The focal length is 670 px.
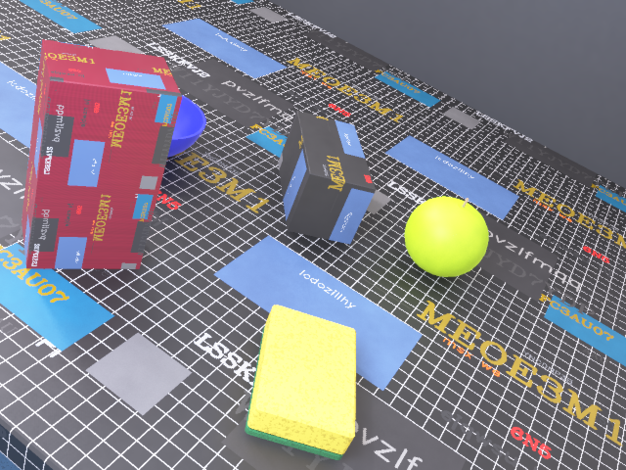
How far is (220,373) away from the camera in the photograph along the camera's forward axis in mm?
501

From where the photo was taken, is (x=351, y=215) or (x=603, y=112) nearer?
(x=351, y=215)

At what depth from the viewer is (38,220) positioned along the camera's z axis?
49.1cm

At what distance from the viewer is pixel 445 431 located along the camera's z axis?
534 millimetres

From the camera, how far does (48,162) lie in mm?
464

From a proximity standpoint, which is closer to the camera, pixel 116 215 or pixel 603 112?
pixel 116 215

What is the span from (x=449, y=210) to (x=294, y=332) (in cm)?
23.3

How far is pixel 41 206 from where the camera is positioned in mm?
484

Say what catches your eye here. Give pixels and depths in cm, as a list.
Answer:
- box (324, 178): 64.6 cm
- sponge (304, 384): 48.1 cm

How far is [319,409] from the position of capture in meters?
0.466

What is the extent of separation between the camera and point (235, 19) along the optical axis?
112.9cm

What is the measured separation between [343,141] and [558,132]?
0.545 m

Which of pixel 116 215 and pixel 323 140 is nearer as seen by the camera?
pixel 116 215

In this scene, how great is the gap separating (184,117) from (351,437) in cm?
42.4

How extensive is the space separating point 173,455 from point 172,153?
34.2 centimetres

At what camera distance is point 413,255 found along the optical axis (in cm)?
68.7

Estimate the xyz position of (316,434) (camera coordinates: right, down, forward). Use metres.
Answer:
(0.002, 0.136, 0.460)

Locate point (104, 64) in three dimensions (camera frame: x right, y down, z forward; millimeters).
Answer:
(-148, -121, 469)
